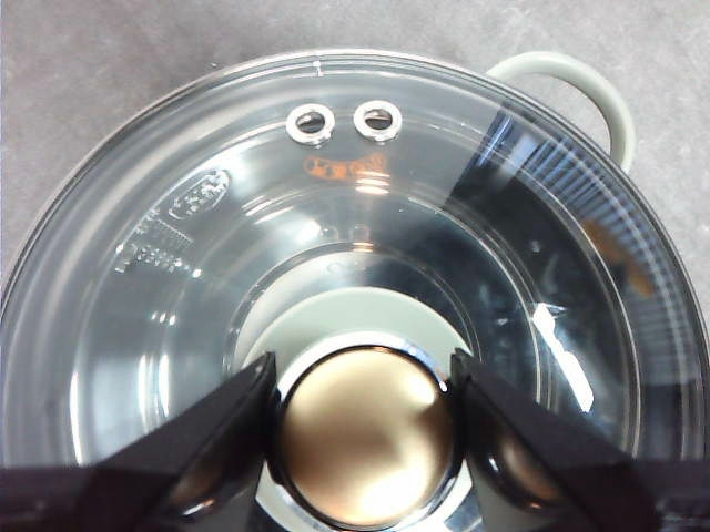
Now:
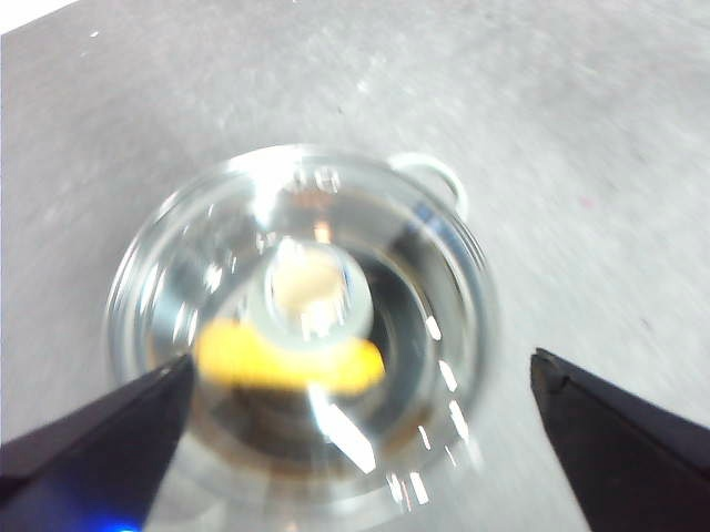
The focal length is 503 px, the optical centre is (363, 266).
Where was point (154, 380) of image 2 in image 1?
on the gripper
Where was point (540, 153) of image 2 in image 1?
[693, 27]
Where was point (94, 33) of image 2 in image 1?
out of view
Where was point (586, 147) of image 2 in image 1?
out of view
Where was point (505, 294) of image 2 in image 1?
hidden
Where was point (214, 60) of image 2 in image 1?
out of view
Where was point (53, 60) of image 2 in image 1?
out of view
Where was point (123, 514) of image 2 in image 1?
on the gripper
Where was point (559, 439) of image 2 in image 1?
on the gripper
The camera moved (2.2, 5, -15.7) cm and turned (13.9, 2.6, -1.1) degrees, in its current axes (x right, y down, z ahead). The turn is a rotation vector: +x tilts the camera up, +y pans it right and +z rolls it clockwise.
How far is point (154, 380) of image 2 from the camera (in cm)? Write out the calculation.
Same point in image 1: it moves with the camera, so can't triangulate
Depth ≈ 11.1 cm
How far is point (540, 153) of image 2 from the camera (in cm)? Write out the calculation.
Same point in image 1: (693, 27)
Lens distortion: small
Without the rotation = (693, 27) rotated by (-13.9, -2.6, 1.1) degrees = (641, 173)
Shift in x = 641 - 540 = 101 px
Pixels from centre = 641 - 363 = 278 px
Depth = (focal length · move right - pixels from centre · move ahead) / shift = (503 · 2.2 - 278 · (-15.7)) / 101 = (1106.6 - (-4364.6)) / 101 = 5471.2 / 101 = 54.2 cm
